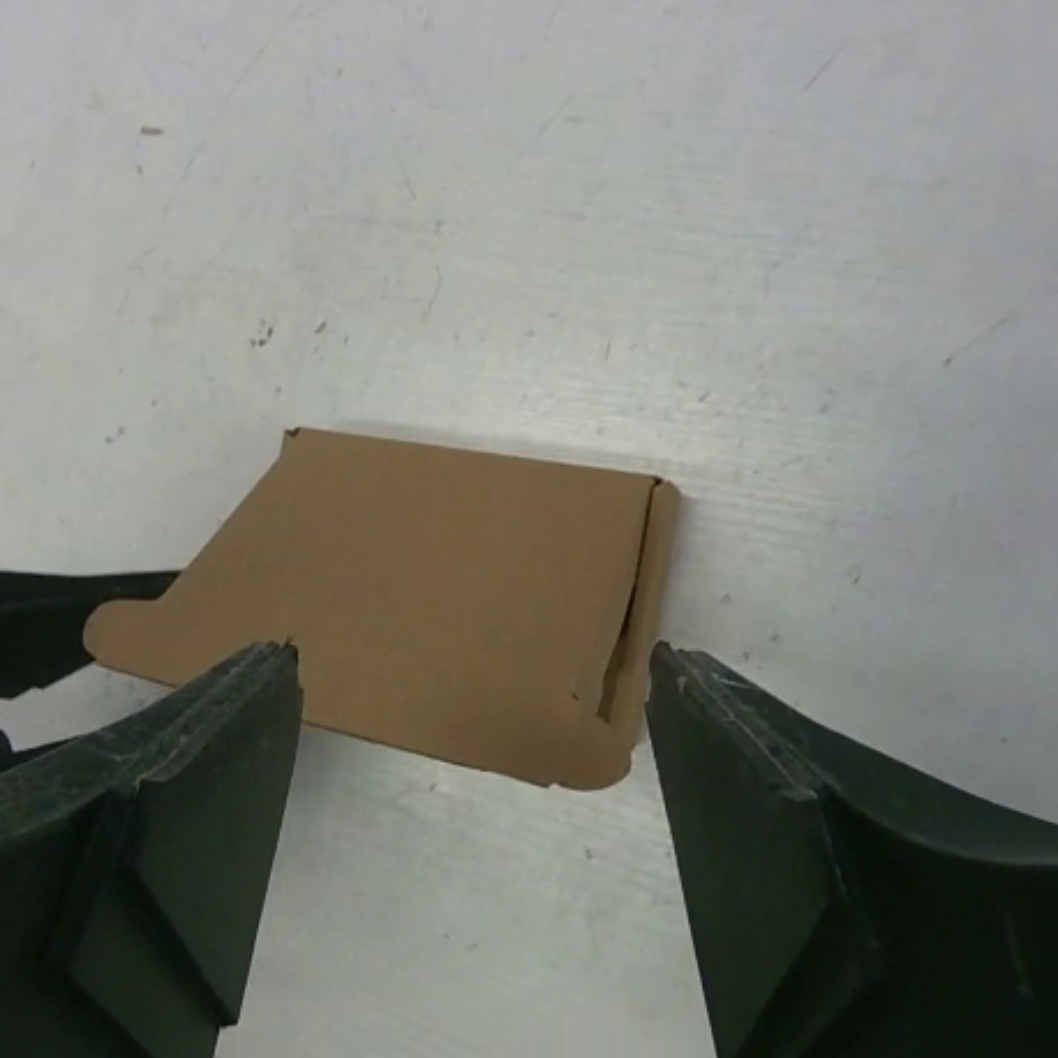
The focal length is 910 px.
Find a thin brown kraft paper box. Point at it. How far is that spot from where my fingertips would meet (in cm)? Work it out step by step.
Where the fingertips would meet: pixel (457, 615), depth ≈ 14.9 cm
Thin brown kraft paper box: pixel (463, 594), depth ≈ 24.2 cm
Ahead = object depth - fingertip depth = 24.2 - 14.9 = 9.3 cm
Right of the fingertips ≈ 0.0 cm
Down from the fingertips ≈ 0.6 cm
Distance = sqrt(ahead^2 + right^2 + down^2) = sqrt(9.3^2 + 0.0^2 + 0.6^2) = 9.3 cm
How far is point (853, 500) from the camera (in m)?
0.271
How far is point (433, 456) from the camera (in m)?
0.292
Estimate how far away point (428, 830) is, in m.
0.308
